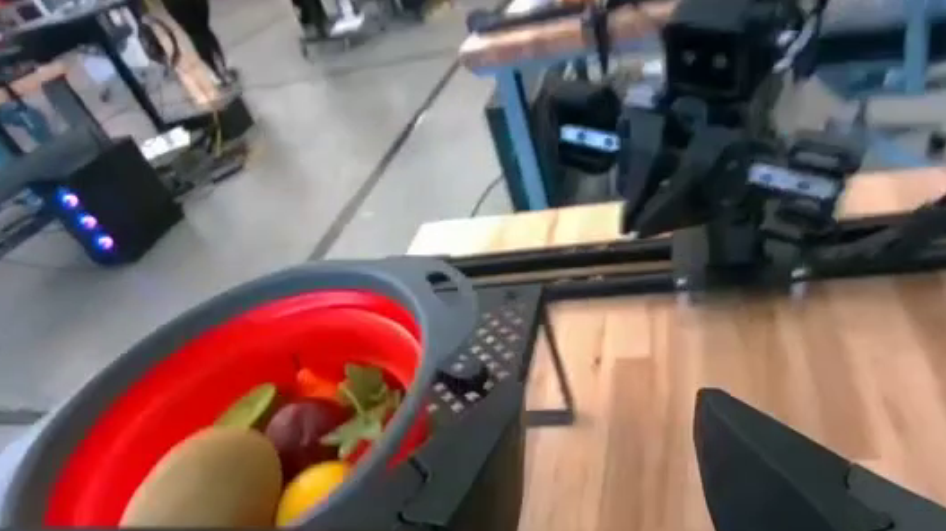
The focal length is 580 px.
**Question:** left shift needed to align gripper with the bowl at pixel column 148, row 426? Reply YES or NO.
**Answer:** YES

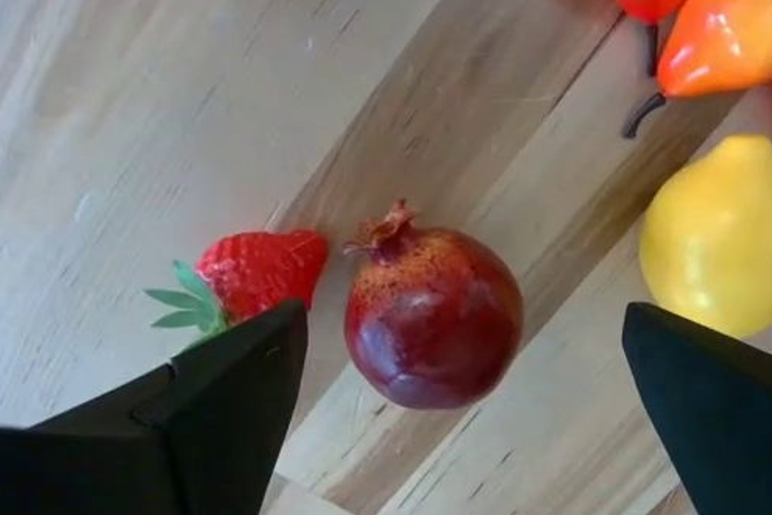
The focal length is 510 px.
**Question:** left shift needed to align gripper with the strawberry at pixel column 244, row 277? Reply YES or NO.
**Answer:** YES

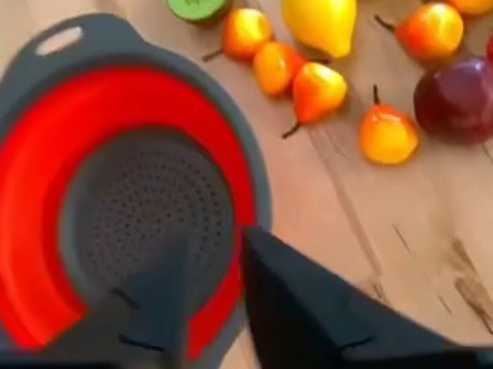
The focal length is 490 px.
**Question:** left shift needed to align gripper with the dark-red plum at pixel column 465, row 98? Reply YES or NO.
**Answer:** NO

